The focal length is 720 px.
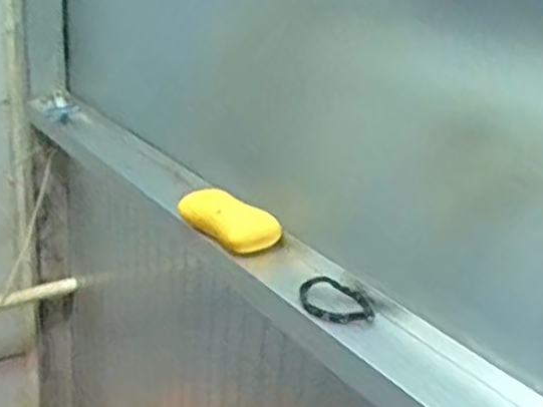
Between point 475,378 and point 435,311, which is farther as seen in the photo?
point 435,311

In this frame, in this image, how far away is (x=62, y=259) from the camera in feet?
3.500

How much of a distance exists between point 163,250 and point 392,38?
1.570ft

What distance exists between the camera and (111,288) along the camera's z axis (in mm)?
1100

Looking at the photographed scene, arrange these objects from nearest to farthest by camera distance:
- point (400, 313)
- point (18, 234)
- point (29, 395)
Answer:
point (400, 313)
point (18, 234)
point (29, 395)

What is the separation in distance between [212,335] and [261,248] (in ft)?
2.283

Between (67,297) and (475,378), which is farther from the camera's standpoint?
(67,297)

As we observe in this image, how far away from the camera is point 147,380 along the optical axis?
121.4 centimetres

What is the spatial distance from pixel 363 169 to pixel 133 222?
36.5cm

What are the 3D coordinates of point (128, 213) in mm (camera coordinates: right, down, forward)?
(-215, 14, 1078)

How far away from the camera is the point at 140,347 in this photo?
46.77 inches

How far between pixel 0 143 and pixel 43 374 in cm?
36.6

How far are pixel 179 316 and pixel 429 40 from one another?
0.592m

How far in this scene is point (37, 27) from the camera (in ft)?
3.076

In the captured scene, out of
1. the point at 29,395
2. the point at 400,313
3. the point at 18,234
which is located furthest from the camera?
the point at 29,395

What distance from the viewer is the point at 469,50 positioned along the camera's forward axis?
3.362ft

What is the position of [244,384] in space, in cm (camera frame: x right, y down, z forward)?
(-4.6, 31.0, 122.9)

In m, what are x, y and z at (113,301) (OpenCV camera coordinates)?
(-0.246, 0.153, 1.116)

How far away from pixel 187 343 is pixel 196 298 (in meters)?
0.084

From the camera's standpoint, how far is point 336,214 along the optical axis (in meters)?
1.089

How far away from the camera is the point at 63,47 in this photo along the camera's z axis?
1.003 metres

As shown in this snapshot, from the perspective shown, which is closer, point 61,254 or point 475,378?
point 475,378

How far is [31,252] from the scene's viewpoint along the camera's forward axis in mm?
1023
